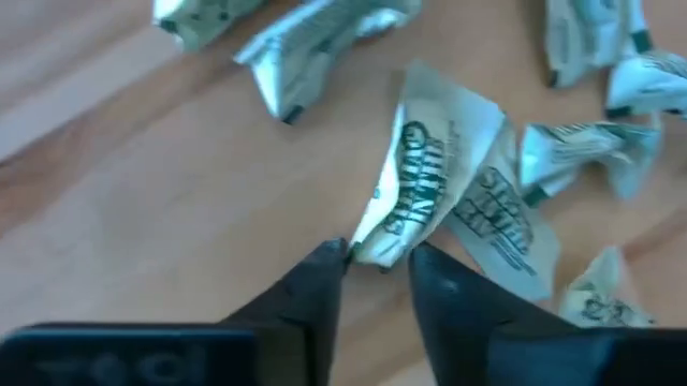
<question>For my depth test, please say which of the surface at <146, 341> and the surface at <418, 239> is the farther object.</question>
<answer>The surface at <418, 239>.</answer>
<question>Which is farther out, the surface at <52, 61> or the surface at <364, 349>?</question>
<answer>The surface at <364, 349>.</answer>
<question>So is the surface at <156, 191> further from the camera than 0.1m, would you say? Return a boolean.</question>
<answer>False</answer>
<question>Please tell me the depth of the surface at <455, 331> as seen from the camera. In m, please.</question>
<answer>Around 0.070m.</answer>
